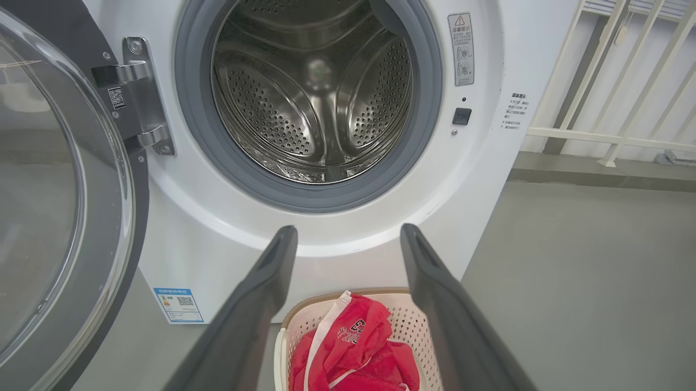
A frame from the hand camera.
How far away does the spot at pixel <165, 135> sit from the point where this was shot? Answer in a sentence. The spot at pixel <165, 135> sits about 33.3 cm away.
Which is nearer in depth, the spot at pixel <610, 304> or the spot at pixel <347, 373>? Answer in a sentence. The spot at pixel <347, 373> is nearer.
What is the true 3D distance from the spot at pixel <165, 135> to the spot at pixel <610, 304>? Tell me briefly. Looks like 103.2 cm.
Please compute the straight-line distance between the spot at pixel <310, 279> and the spot at pixel <347, 373>. Answer in a sentence. It's about 15.7 cm.
Measure the straight-line distance from the spot at pixel <200, 207> to the spot at pixel <371, 203>. Tell me briefly. Looks like 26.1 cm.
